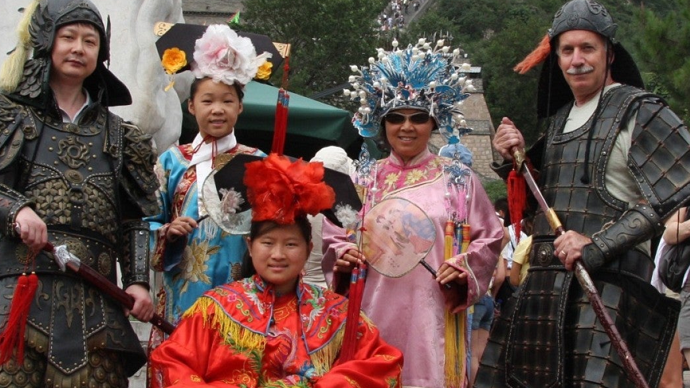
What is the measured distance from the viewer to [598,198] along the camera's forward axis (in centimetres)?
462

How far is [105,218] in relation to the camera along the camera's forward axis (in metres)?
4.61

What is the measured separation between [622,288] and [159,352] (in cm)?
187

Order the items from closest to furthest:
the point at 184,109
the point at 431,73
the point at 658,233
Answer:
1. the point at 658,233
2. the point at 431,73
3. the point at 184,109

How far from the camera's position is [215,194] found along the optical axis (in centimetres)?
513

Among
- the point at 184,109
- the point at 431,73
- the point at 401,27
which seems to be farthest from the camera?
the point at 401,27

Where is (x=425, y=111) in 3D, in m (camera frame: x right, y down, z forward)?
(0.38, -0.39, 5.37)

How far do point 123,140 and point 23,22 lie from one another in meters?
0.64

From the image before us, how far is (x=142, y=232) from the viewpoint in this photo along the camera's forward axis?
4837 millimetres

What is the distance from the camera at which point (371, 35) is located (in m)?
42.9

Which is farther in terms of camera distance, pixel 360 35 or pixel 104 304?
pixel 360 35

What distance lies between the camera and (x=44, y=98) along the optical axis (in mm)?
4563

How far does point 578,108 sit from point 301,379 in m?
1.69

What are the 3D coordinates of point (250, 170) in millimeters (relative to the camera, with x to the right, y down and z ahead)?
(-393, -98, 4672)

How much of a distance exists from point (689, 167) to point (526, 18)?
2514 inches

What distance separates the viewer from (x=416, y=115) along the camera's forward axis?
5362 mm

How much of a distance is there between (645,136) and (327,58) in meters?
37.2

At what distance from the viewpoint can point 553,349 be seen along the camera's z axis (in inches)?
181

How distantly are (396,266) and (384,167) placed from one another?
0.56 m

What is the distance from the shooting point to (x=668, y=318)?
15.3ft

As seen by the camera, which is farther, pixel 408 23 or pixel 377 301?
pixel 408 23

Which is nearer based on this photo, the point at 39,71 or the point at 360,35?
the point at 39,71

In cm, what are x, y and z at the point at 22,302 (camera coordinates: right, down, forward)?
(-121, 41, 420)
